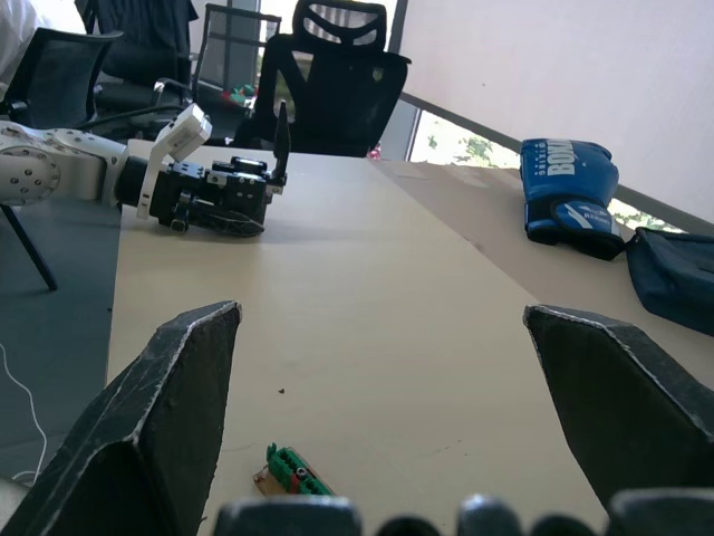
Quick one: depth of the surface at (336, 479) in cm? 23.1 centimeters.
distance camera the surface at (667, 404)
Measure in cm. 6.2 centimeters.
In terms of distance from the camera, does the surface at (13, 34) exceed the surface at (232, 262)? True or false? True.
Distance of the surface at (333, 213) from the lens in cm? 54.9 centimeters.
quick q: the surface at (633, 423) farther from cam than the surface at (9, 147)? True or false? False.
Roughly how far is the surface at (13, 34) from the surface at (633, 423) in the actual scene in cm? 163.2 centimeters.
